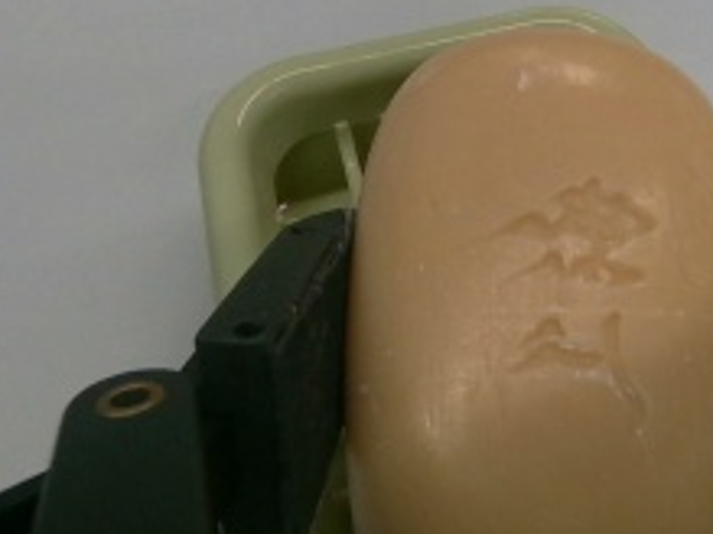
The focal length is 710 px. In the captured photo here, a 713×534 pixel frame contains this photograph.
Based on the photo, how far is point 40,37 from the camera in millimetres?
181

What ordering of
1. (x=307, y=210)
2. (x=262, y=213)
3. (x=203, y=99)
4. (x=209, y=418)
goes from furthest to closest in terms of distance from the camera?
1. (x=203, y=99)
2. (x=307, y=210)
3. (x=262, y=213)
4. (x=209, y=418)

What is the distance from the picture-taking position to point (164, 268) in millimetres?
154

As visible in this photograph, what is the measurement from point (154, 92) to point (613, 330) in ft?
0.430

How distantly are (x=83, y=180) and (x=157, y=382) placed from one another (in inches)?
4.05

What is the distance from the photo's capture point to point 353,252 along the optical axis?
0.302 feet

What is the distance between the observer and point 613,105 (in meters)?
0.084

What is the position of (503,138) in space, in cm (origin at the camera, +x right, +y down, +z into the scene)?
(1.8, -1.6, 8.5)

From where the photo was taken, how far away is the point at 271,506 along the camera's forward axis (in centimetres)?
7.4

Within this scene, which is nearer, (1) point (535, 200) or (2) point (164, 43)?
(1) point (535, 200)

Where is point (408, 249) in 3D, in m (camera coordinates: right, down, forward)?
(0.006, -0.002, 0.083)

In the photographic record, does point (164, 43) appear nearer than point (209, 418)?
No

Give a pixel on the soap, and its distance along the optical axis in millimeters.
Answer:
[568,330], 73 millimeters

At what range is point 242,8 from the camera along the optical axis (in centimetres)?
17.8

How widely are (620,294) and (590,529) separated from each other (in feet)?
0.079

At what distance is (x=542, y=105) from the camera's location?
86 mm

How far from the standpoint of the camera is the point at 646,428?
0.069 m
